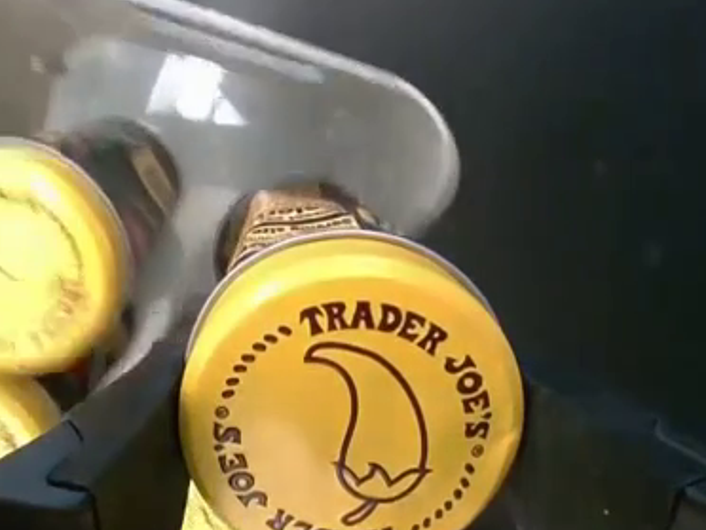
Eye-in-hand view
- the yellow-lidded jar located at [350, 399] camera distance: 8 centimeters
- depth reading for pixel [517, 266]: 26 centimeters
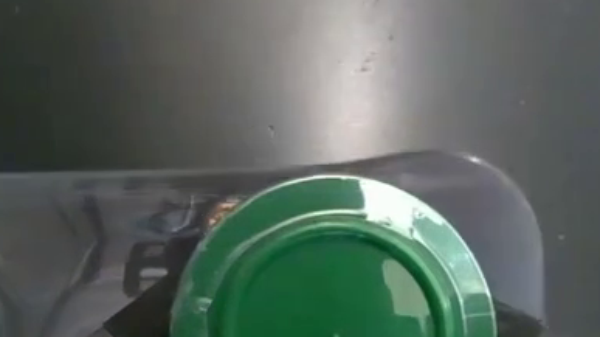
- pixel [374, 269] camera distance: 7 centimeters
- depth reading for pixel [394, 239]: 7 centimeters
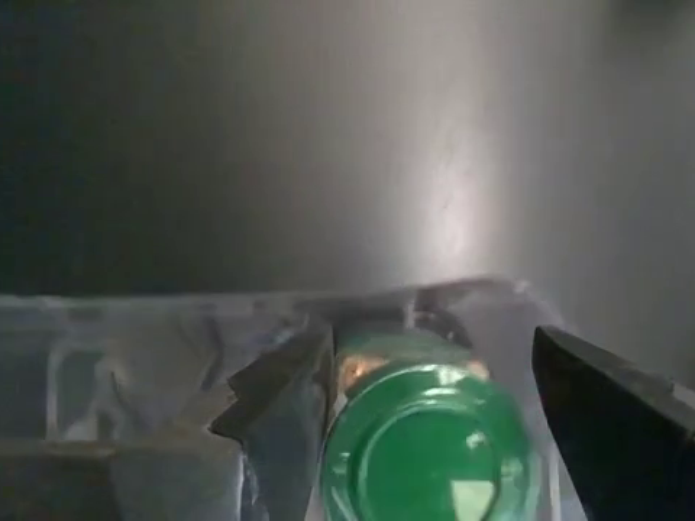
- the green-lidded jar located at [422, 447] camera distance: 9 centimeters
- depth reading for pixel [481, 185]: 22 centimeters
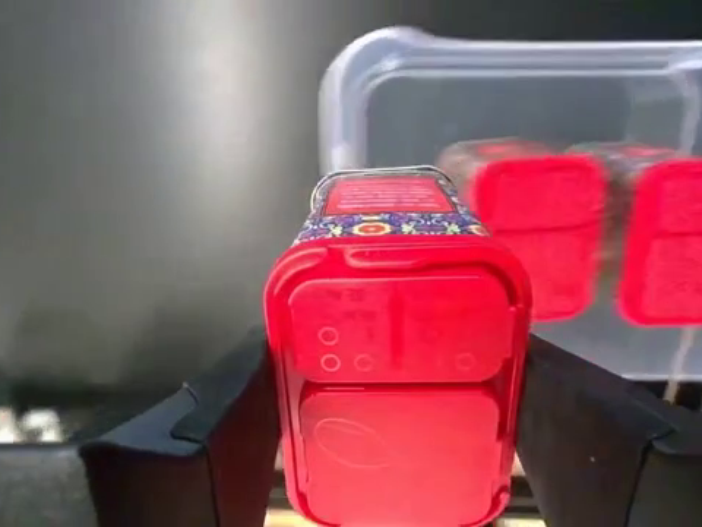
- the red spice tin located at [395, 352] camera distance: 9 centimeters
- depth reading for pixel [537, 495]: 9 centimeters
